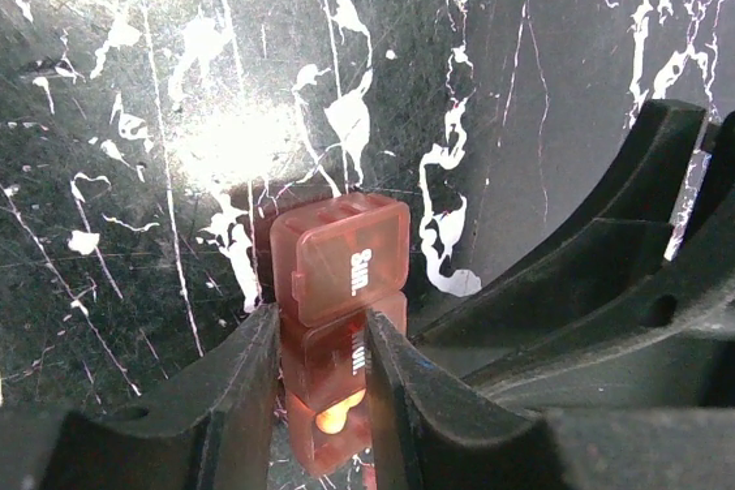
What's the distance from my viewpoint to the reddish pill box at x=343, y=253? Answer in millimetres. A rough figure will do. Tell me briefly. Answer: Maybe 136 millimetres.
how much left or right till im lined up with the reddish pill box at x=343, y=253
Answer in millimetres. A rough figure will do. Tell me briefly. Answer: Should be 6 millimetres right.
